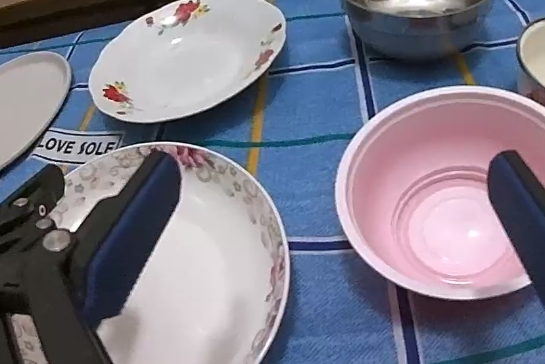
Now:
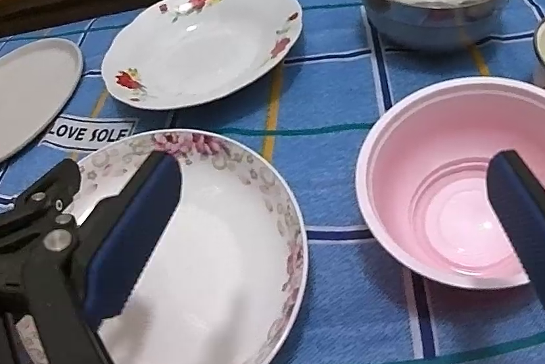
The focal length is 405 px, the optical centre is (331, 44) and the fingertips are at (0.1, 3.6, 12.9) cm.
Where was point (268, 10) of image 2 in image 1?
[252, 22]
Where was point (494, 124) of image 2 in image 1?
[477, 132]
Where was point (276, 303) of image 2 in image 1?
[260, 313]
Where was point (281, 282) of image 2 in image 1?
[265, 292]
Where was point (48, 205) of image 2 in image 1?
[31, 210]
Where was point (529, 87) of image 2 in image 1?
[511, 96]
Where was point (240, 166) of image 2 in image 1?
[224, 178]
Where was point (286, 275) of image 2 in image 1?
[270, 286]
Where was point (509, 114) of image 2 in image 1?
[492, 122]
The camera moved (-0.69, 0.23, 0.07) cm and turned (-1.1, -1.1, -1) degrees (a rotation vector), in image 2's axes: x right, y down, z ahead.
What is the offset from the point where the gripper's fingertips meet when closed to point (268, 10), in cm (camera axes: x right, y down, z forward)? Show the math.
Match in image 1: (252, 22)
Lens distortion: small
Corrected for the turn = (252, 22) rotated by (1.1, 1.1, 1) degrees = (260, 13)
Parallax in x = 260 − 268 = -8 px, too small to triangulate
Depth ≈ 35.9 cm
Right of the camera = (x − centre x) × depth / focal length = (268 − 331) × 35.9 / 405 = -5.6 cm
Down from the camera = (y − centre y) × depth / focal length = (10 − 44) × 35.9 / 405 = -3.0 cm
From the fingertips = (right, down, depth) − fingertips = (-5.6, -3.0, 35.9) − (0.1, 3.6, 12.9) = (-5.7, -6.6, 23.0) cm
Would the fingertips close on that exact spot? no
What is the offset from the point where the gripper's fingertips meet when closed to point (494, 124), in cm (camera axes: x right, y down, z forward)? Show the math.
Match in image 1: (477, 132)
Lens distortion: too large to triangulate
Depth ≈ 20.7 cm
Right of the camera ≈ 9.0 cm
Down from the camera ≈ 4.4 cm
From the fingertips = (right, down, depth) − fingertips = (9.0, 4.4, 20.7) − (0.1, 3.6, 12.9) = (8.9, 0.8, 7.8) cm
Would the fingertips close on that exact spot? no
